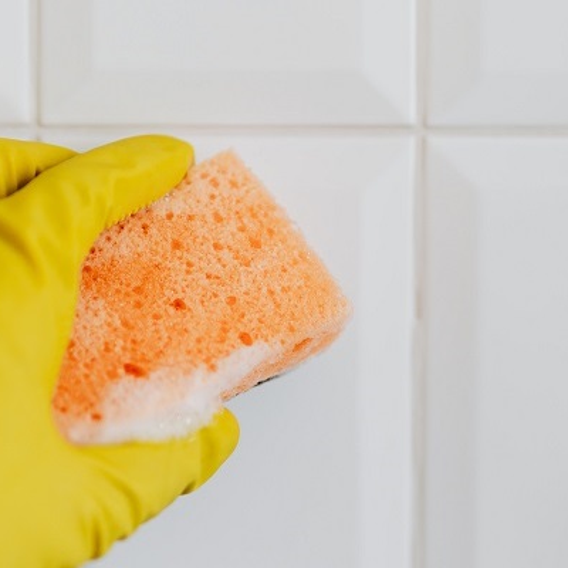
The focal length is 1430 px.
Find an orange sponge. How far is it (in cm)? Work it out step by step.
Location: (190, 308)
Edges: (63, 430), (290, 220)
Size in pixels = sqrt((290 - 63)^2 + (430 - 220)^2) = 309 px
Physical size ≈ 8.5 cm
Distance from the camera = focal length * physical size / size in pixels = 1430 * 8.5 / 309 = 39.3 cm
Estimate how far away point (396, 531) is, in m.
0.43
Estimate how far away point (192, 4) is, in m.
0.42
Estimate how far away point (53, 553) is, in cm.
34.9
